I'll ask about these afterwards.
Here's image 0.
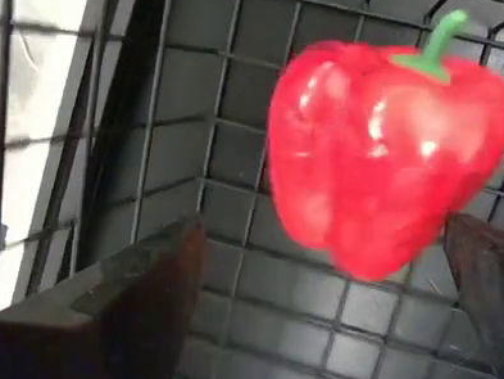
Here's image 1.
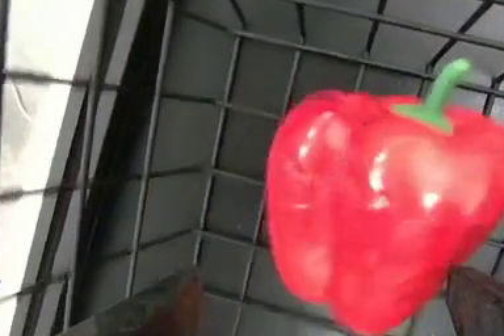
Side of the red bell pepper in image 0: right.
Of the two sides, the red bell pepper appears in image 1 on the right.
